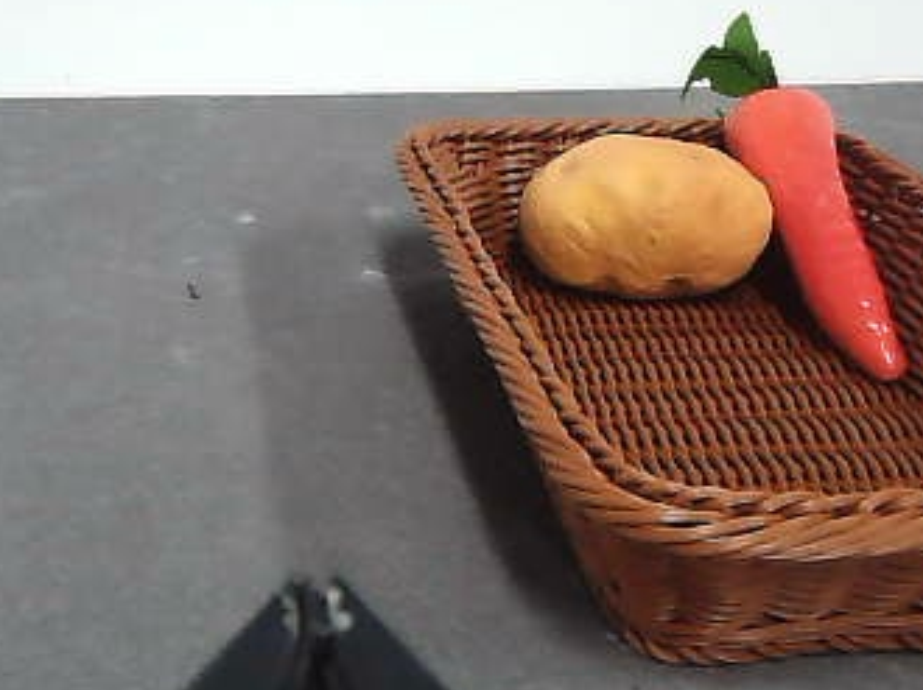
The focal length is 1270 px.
Question: Set the gripper width for the yellow potato: how wide is it?
(1) 12.6 cm
(2) 5.9 cm
Answer: (2) 5.9 cm

Question: Give the depth of the carrot located at [781, 127] relative to the camera.
(1) 49.7 cm
(2) 18.4 cm
(3) 30.2 cm
Answer: (1) 49.7 cm

Question: Figure out the length of the yellow potato.
(1) 5.2 cm
(2) 9.0 cm
Answer: (2) 9.0 cm

Question: distance camera the wicker basket
(1) 60.8 cm
(2) 5.8 cm
(3) 27.8 cm
(4) 12.7 cm
Answer: (3) 27.8 cm

